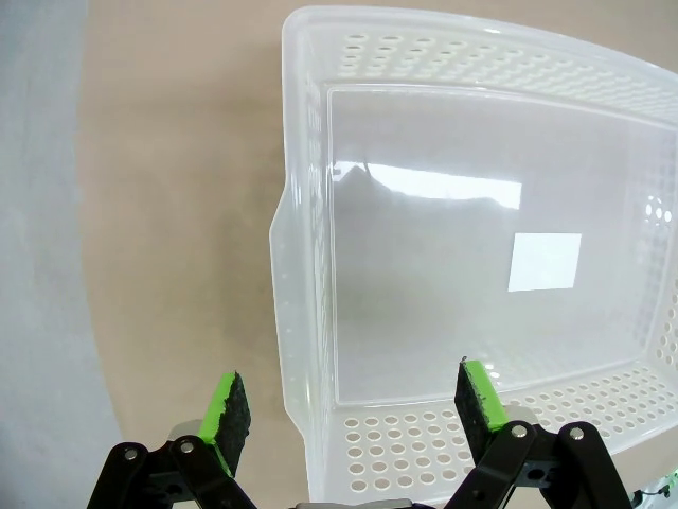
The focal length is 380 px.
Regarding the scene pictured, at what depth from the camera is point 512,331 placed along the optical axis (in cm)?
22.9

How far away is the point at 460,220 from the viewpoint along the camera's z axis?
20.8 cm

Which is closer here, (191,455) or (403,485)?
(191,455)

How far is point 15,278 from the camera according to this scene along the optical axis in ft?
0.593

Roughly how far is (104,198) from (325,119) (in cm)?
12.5

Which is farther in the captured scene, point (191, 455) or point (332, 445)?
point (332, 445)

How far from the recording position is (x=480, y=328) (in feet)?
0.737

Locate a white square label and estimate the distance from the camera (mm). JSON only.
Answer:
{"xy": [545, 263], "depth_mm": 219}

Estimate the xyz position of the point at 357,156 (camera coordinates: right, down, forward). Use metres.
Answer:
(0.014, -0.055, 0.193)

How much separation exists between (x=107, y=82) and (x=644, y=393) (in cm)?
40.7

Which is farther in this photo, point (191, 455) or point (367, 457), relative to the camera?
point (367, 457)

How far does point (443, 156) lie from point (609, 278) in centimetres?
16.2

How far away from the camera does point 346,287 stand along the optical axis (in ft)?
0.679

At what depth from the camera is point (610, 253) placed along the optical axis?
0.738ft

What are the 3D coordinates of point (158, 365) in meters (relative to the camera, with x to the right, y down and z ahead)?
(-0.102, 0.061, 0.207)

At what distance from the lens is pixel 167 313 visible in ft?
0.656

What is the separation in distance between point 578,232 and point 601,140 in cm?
6.5

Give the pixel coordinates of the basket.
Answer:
[307, 265]

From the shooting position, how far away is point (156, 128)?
176 mm
